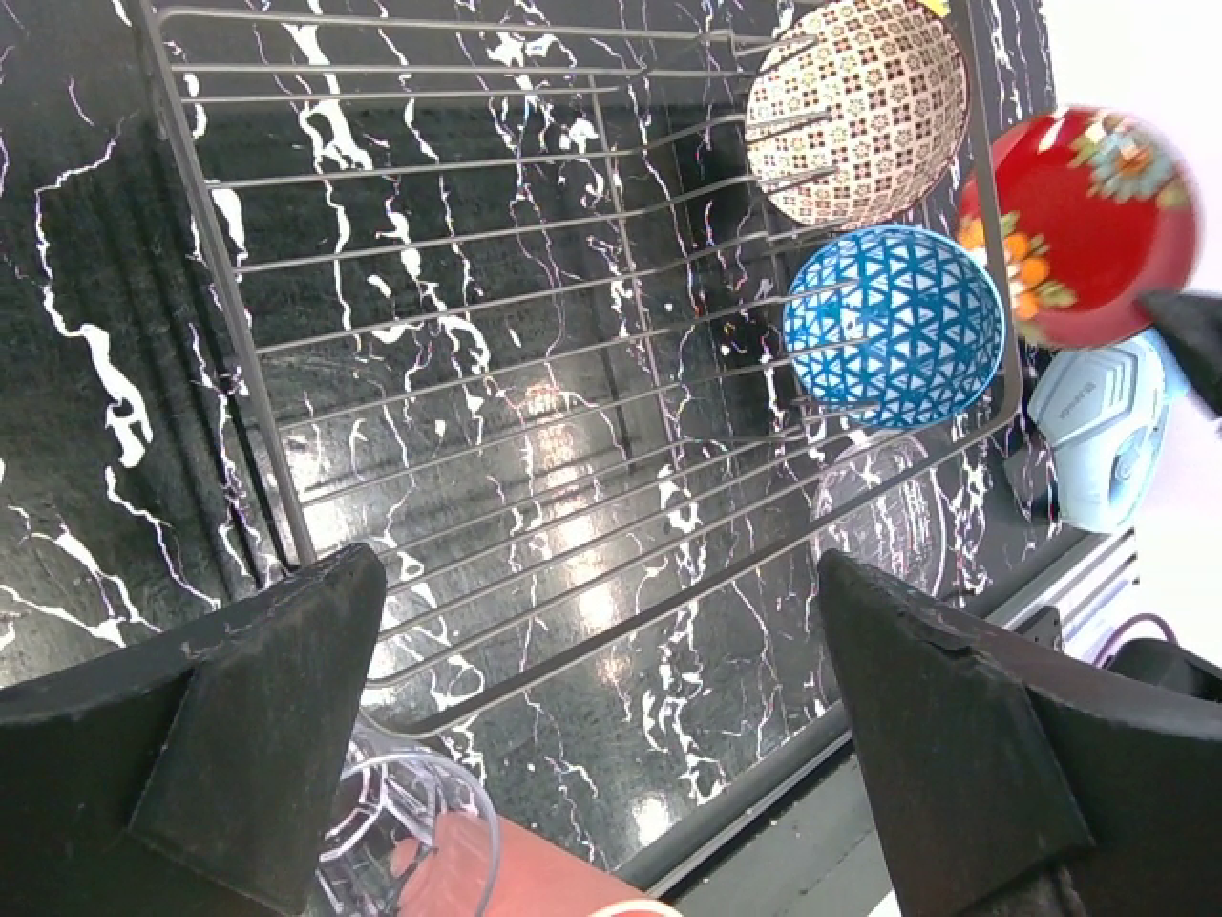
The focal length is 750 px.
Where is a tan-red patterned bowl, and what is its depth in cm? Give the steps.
Location: (871, 65)
Edges: (747, 114), (967, 114)
Apparent size = 967 - 747 = 220 px
Physical size ≈ 11.3 cm
Distance = focal length × physical size / apparent size = 750 × 11.3 / 220 = 38.5 cm
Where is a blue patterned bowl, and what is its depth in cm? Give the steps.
Location: (927, 310)
Edges: (783, 327), (1003, 327)
Apparent size = 1003 - 783 = 220 px
Physical size ≈ 11.7 cm
Distance = focal length × physical size / apparent size = 750 × 11.7 / 220 = 39.9 cm
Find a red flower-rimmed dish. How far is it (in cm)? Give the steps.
Location: (1096, 191)
Edges: (1085, 110), (1115, 341)
Apparent size = √((1115 - 1085)² + (341 - 110)²) = 233 px
Physical size ≈ 14.6 cm
Distance = focal length × physical size / apparent size = 750 × 14.6 / 233 = 47.0 cm
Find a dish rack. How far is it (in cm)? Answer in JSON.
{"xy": [646, 119], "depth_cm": 41.4}
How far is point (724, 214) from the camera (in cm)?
45.0
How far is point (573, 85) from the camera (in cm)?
38.5
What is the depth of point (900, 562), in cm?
56.2
